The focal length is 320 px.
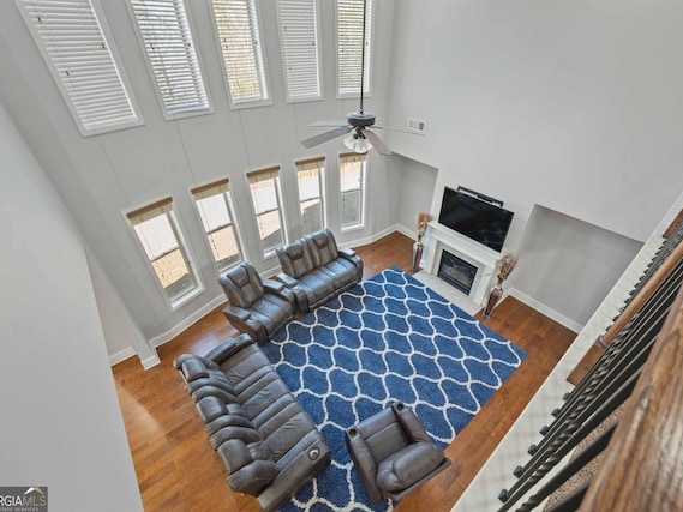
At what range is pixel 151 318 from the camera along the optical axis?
201 inches

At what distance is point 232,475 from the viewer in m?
2.91

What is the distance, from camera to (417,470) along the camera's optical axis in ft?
9.93

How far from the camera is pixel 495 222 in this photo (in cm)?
535

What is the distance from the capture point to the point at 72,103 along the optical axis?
3548 millimetres

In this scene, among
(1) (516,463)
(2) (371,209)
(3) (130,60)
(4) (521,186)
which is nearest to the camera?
(1) (516,463)

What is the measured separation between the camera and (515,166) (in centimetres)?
480

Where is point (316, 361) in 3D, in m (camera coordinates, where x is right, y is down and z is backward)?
(-0.37, 1.62, -4.97)

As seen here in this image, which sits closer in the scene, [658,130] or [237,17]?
[658,130]

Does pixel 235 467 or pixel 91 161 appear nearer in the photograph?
pixel 235 467

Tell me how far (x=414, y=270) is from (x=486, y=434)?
11.0ft

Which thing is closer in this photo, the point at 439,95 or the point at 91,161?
the point at 91,161

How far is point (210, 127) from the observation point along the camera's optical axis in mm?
4676

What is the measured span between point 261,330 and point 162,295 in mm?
1628

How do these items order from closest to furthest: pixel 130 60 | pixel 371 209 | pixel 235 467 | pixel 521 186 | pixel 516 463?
pixel 516 463 < pixel 235 467 < pixel 130 60 < pixel 521 186 < pixel 371 209

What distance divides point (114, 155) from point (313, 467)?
13.8 ft

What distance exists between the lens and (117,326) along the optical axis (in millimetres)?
4732

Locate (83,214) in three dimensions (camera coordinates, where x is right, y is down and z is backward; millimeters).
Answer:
(-3055, -499, -3982)

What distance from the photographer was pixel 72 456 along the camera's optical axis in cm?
143

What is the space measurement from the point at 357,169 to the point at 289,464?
5.27 meters

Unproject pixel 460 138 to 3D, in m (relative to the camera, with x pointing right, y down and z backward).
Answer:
(2.02, -1.98, -5.35)

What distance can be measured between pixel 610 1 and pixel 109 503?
599cm

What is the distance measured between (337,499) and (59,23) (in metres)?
5.68
